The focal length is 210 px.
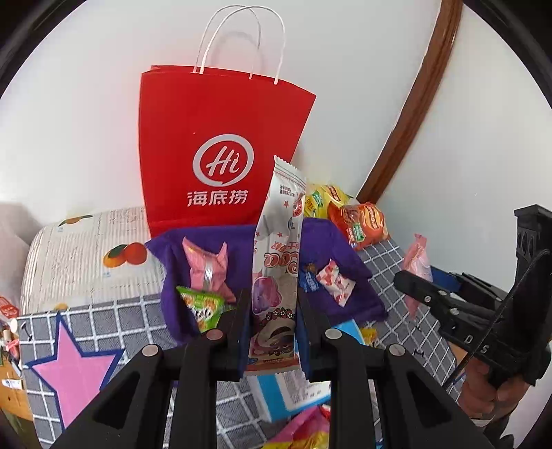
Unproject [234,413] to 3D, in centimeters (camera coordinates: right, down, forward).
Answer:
(-4.5, 21.1, 19.1)

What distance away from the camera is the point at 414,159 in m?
0.551

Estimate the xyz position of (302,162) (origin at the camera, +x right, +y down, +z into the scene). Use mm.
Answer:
(76, -193, 505)

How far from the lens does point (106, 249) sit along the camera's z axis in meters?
0.282

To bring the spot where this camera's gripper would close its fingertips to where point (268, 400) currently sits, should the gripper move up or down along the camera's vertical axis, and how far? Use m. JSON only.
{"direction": "down", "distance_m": 0.130}

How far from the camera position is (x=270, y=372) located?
105mm

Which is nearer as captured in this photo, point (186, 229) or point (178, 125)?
point (178, 125)

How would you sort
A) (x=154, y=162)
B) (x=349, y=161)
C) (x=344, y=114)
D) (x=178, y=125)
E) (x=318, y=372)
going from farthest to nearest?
(x=349, y=161), (x=344, y=114), (x=154, y=162), (x=178, y=125), (x=318, y=372)

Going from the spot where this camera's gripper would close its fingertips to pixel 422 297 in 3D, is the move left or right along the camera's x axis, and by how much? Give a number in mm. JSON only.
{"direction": "right", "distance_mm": 118}

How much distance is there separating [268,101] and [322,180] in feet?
1.313

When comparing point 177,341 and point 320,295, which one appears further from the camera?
point 320,295

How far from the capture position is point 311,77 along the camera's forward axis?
32.8 cm

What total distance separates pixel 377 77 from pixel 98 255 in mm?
721

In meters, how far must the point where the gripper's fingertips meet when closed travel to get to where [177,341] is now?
0.150

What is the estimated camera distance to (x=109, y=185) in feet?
1.000

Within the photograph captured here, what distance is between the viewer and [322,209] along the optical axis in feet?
1.550

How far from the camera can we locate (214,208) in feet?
1.073

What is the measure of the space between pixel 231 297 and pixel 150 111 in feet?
0.868

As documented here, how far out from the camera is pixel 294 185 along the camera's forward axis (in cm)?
9.4

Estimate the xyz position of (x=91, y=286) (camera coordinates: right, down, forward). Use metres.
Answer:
(-0.275, 0.071, 0.231)

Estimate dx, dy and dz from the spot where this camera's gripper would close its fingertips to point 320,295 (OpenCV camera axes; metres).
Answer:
(0.082, 0.060, 0.216)

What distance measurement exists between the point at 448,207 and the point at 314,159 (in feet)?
1.476

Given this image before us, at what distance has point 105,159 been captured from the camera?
266 mm

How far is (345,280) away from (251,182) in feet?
0.800

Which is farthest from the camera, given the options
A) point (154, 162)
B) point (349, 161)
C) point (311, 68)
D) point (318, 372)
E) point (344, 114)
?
point (349, 161)

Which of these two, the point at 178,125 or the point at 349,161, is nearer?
the point at 178,125
